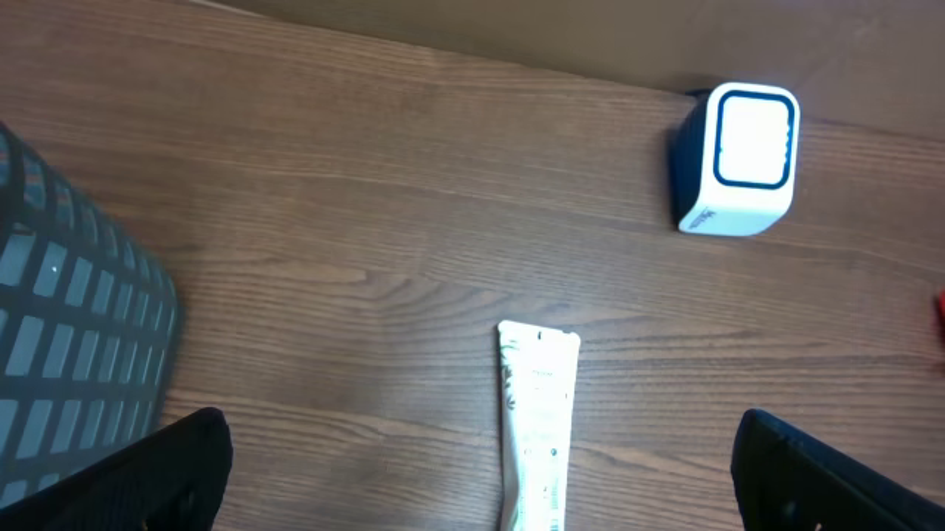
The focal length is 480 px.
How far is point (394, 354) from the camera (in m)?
0.41
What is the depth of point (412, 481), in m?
0.39
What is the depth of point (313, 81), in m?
0.49
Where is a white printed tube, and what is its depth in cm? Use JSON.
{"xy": [536, 348], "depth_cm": 42.1}
